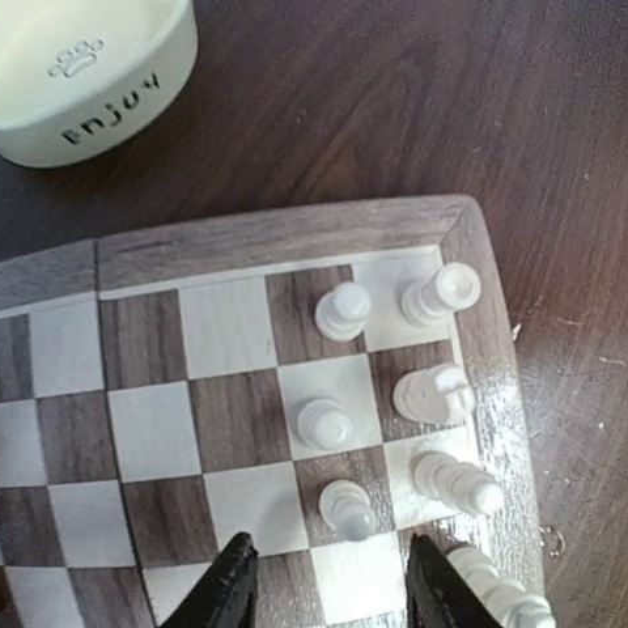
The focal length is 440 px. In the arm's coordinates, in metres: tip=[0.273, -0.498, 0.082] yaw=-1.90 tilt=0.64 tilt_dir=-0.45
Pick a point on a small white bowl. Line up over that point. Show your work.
Small white bowl: at (52, 79)
Where the gripper would land: (322, 521)
Gap right in the image ~ -0.136 m
Gap up in the image ~ 0.186 m
Image right, in the arm's axes = (cos(yaw), sin(yaw)) = (cos(-1.90), sin(-1.90)) = (-0.323, -0.946)
Image up, in the arm's axes = (-sin(yaw), cos(yaw)) = (0.946, -0.323)
Move = gap right * image right + gap up * image up = -0.136 * (-0.323, -0.946) + 0.186 * (0.946, -0.323) = (0.220, 0.069) m
Goal = tip + move = (0.273, -0.498) + (0.220, 0.069) = (0.493, -0.429) m
Length of the move = sqrt(0.220**2 + 0.069**2) = 0.231 m
Lined up already (within 0.02 m)? 0.231 >= 0.02, so no
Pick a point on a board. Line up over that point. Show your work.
Board: at (140, 366)
Where the gripper would land: (322, 521)
Gap right in the image ~ -0.060 m
Gap up in the image ~ 0.047 m
Image right, in the arm's axes = (cos(yaw), sin(yaw)) = (cos(-1.90), sin(-1.90)) = (-0.323, -0.946)
Image up, in the arm's axes = (-sin(yaw), cos(yaw)) = (0.946, -0.323)
Move = gap right * image right + gap up * image up = -0.060 * (-0.323, -0.946) + 0.047 * (0.946, -0.323) = (0.064, 0.042) m
Goal = tip + move = (0.273, -0.498) + (0.064, 0.042) = (0.337, -0.456) m
Length of the move = sqrt(0.064**2 + 0.042**2) = 0.077 m
Lined up already (within 0.02 m)? 0.077 >= 0.02, so no
